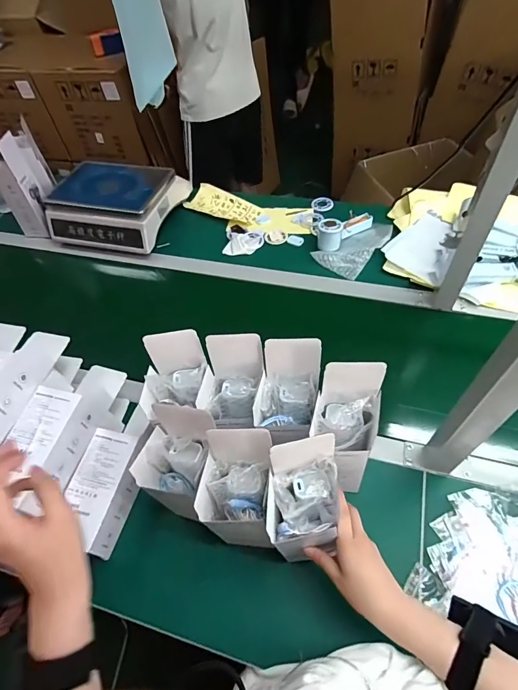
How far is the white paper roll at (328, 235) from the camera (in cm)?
88.3
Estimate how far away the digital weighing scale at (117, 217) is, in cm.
100.0
